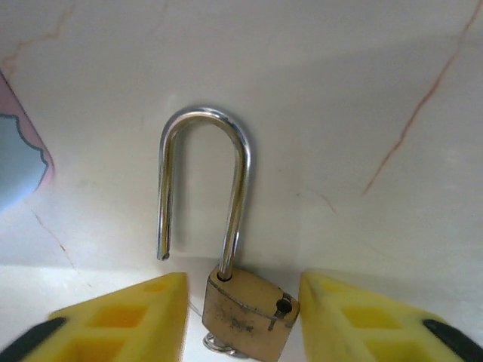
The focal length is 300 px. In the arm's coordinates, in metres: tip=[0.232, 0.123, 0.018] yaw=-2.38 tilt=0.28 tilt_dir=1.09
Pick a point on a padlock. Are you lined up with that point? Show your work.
Padlock: pixel (245, 313)
Spot straight below the gripper: (244, 286)
Gap right in the picture ≈ 0.002 m
Gap up in the picture ≈ -0.003 m
Picture right, in the arm's axes = (cos(yaw), sin(yaw)) = (cos(-2.38), sin(-2.38)) = (-0.724, -0.690)
Picture up, in the arm's axes = (-sin(yaw), cos(yaw)) = (0.690, -0.724)
Move = gap right × picture right + gap up × picture up = 0.002 × (-0.724, -0.690) + (-0.003) × (0.690, -0.724) = (-0.004, 0.001) m
New position = tip + move = (0.232, 0.123) + (-0.004, 0.001) = (0.228, 0.124) m
Length of the move = √((-0.004)² + 0.001²) = 0.004 m
Lined up (within 0.02 m)? 0.004 < 0.02, so yes
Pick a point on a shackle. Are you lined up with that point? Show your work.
Shackle: pixel (204, 118)
Spot straight below the gripper: (244, 286)
Gap right in the picture ≈ -0.011 m
Gap up in the picture ≈ 0.053 m
Picture right, in the arm's axes = (cos(yaw), sin(yaw)) = (cos(-2.38), sin(-2.38)) = (-0.724, -0.690)
Picture up, in the arm's axes = (-sin(yaw), cos(yaw)) = (0.690, -0.724)
Move = gap right × picture right + gap up × picture up = -0.011 × (-0.724, -0.690) + 0.053 × (0.690, -0.724) = (0.045, -0.031) m
New position = tip + move = (0.232, 0.123) + (0.045, -0.031) = (0.277, 0.092) m
Length of the move = √(0.045² + (-0.031)²) = 0.055 m
Lined up (within 0.02 m)? 0.055 ≥ 0.02, so no
